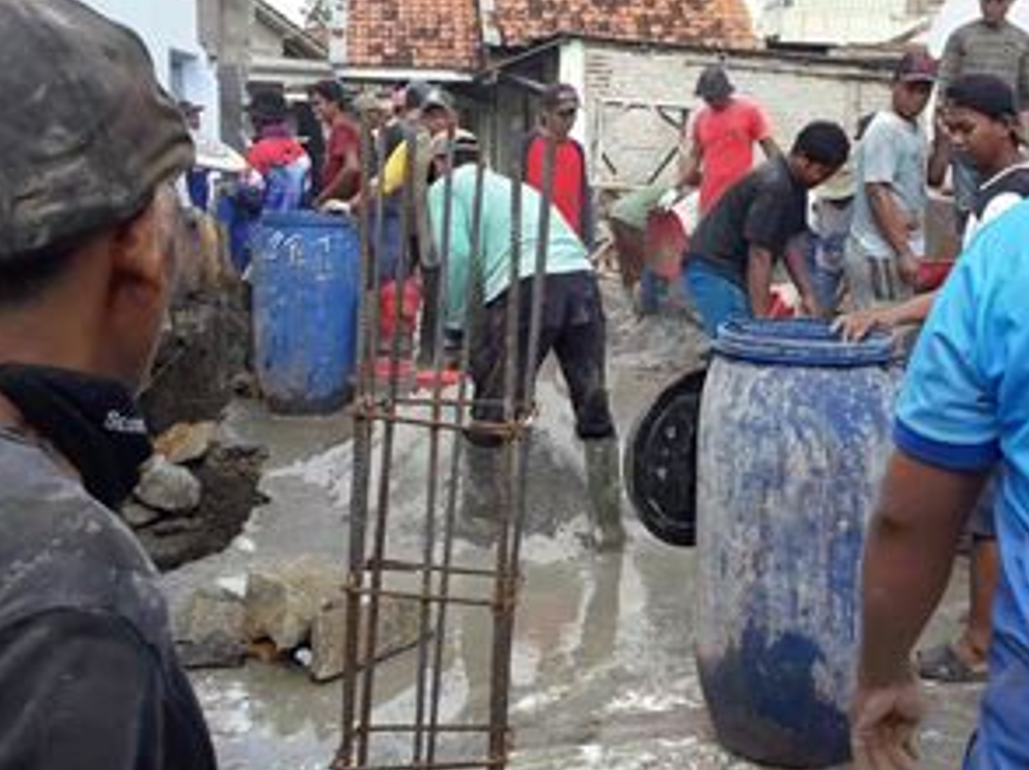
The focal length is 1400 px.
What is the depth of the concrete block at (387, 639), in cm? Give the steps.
Opposite edges: (308, 650), (420, 605)
Physical size ≈ 36.9 cm
Apparent size = √((420 − 308)² + (650 − 605)²) = 121 px
Depth = focal length × physical size / apparent size = 1400 × 36.9 / 121 = 426.9 cm
